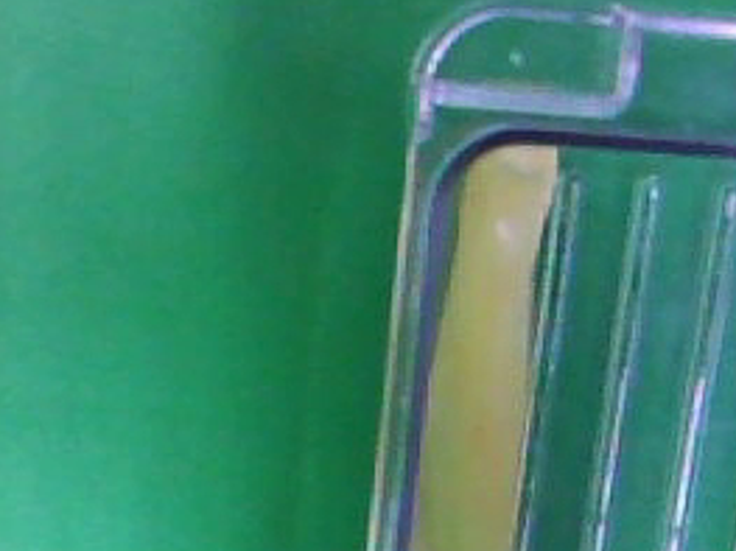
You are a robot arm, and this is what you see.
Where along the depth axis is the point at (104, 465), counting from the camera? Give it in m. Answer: 0.194 m.
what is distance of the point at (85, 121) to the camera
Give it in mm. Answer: 183 mm.
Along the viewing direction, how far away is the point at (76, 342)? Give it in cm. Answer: 19.0 cm.
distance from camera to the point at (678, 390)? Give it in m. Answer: 0.200 m.
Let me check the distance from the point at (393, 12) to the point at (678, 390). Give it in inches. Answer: 2.7 in.
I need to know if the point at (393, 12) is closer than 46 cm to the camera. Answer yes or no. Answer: Yes.
